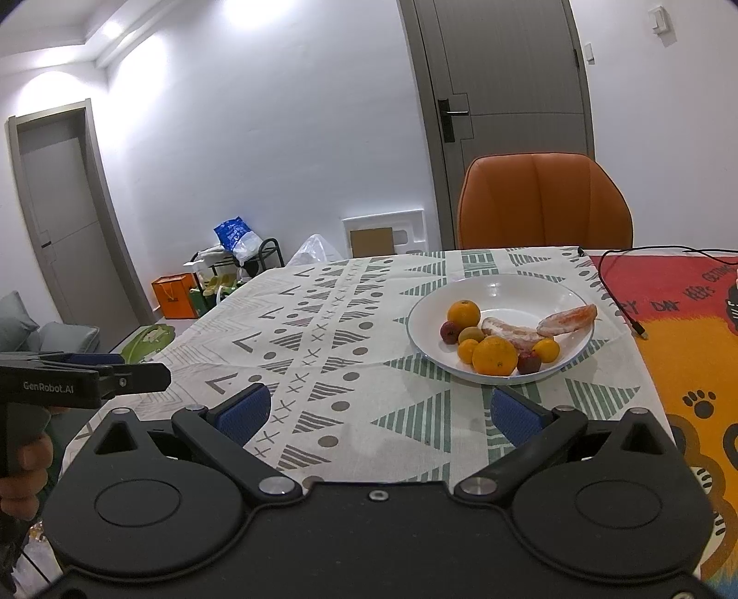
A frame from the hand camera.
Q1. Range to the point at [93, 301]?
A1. 197.5 cm

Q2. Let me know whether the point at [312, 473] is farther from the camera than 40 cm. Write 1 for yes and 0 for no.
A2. 0

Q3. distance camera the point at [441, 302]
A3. 42.7 cm

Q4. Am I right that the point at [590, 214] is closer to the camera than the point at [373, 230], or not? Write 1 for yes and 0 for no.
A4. 1

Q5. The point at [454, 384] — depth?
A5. 33.1 cm

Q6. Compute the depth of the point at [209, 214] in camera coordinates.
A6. 209.9 cm

